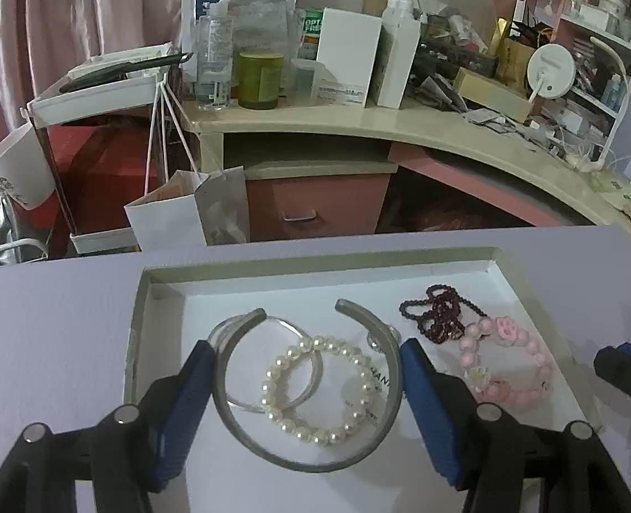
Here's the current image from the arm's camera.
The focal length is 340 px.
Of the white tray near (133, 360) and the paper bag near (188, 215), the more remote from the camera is the paper bag.
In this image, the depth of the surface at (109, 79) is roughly 40.6 cm.
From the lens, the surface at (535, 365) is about 22.2 cm away.
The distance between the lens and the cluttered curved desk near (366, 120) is 58.4 cm.
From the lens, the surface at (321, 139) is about 66.3 cm away.
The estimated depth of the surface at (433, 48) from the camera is 74.7 cm.
